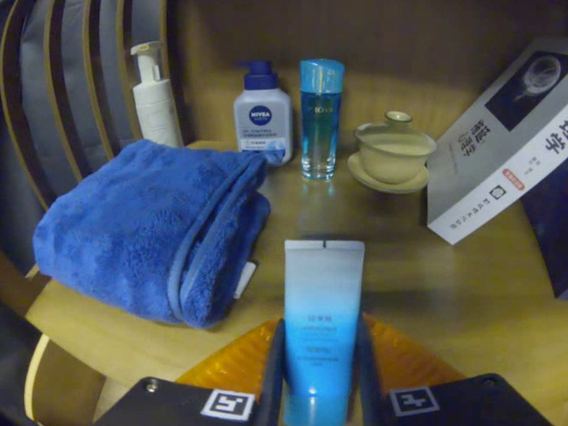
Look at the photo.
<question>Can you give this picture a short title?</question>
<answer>Gripper among toiletries and a towel</answer>
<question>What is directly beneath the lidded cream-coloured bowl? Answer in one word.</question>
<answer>Saucer</answer>
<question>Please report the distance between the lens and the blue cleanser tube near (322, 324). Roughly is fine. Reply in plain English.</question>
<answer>The blue cleanser tube near (322, 324) sits about 12cm away.</answer>
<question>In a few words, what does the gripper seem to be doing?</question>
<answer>Grasping a blue and white tube</answer>
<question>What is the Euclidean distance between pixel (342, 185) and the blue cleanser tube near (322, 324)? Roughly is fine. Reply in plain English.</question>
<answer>Just about 21cm.</answer>
